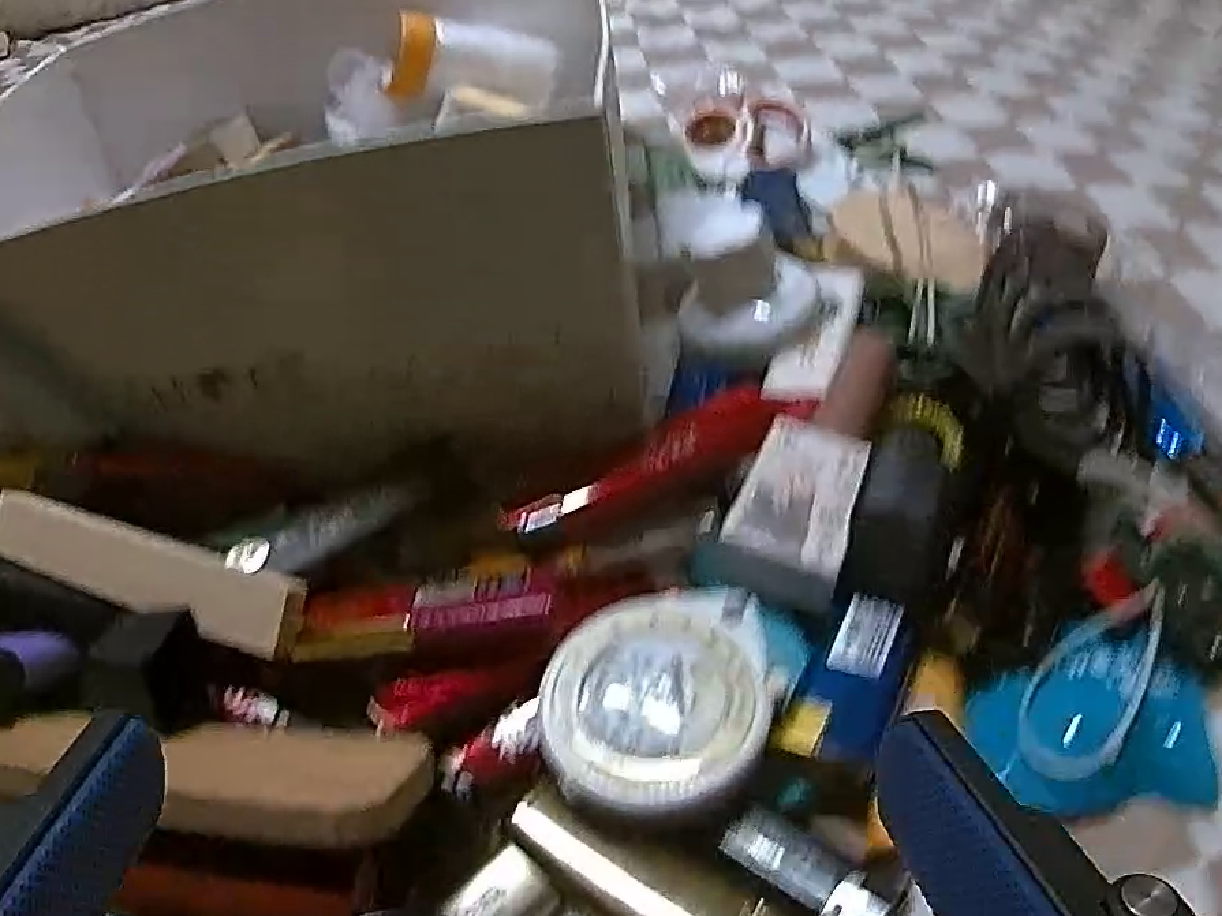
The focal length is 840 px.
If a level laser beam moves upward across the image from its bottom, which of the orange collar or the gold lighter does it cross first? The gold lighter.
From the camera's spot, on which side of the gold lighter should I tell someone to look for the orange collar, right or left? Left.
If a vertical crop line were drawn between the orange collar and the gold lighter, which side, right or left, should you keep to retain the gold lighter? Right.
